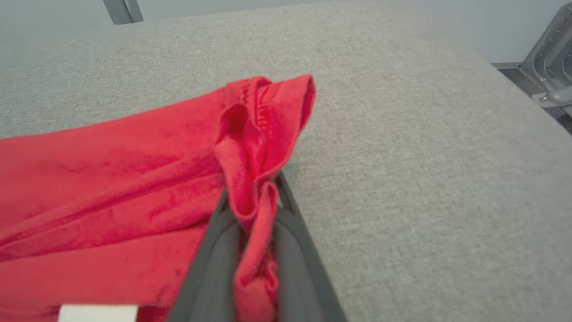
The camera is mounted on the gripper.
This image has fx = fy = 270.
The camera sees the spot at column 306, row 206 at a depth of 14.0 centimeters.
Of the spot at column 136, row 90 and the spot at column 477, row 293, the one sitting further away is the spot at column 136, row 90.
From where the picture was taken, the spot at column 555, row 40 is about 66.2 centimeters away.
For the spot at column 82, row 54 versus the spot at column 313, row 15, the deeper object is the spot at column 313, row 15.
The real-world distance between the spot at column 82, row 54 and the spot at column 313, row 15 is approximately 23.1 centimeters.
The z-distance from the camera to the spot at column 193, row 64 is 21.4 centimeters.
